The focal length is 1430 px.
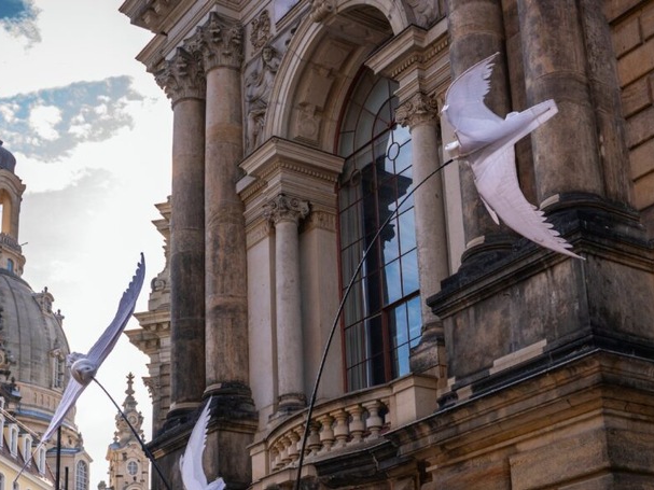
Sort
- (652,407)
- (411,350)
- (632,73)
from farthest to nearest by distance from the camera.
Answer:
1. (411,350)
2. (632,73)
3. (652,407)

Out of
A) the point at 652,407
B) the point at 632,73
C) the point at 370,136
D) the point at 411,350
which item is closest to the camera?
the point at 652,407

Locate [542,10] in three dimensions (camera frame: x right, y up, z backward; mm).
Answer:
(2401, 2617, -15854)

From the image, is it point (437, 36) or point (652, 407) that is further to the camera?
point (437, 36)

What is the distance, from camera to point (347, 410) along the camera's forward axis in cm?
1858

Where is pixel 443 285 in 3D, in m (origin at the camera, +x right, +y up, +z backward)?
(1.30, -0.46, -15.95)

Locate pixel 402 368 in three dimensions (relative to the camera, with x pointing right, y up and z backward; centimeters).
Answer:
(111, -182, -2097)

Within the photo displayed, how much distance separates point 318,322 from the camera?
22.4 metres

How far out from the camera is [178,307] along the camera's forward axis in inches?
936

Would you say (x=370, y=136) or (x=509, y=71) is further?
(x=370, y=136)

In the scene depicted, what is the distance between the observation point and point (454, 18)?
17.6m

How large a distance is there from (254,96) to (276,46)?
92cm

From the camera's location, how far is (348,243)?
23.0 metres

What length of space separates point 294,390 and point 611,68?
788cm

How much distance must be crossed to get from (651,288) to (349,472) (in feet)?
17.3

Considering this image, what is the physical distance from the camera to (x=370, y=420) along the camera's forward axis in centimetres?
1829

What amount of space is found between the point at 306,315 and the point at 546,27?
819 cm

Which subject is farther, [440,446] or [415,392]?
[415,392]

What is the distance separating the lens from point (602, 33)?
1616cm

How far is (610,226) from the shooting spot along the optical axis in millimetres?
14422

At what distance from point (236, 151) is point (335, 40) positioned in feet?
8.52

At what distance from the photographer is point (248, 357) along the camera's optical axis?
893 inches

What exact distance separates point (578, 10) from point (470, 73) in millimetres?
2487
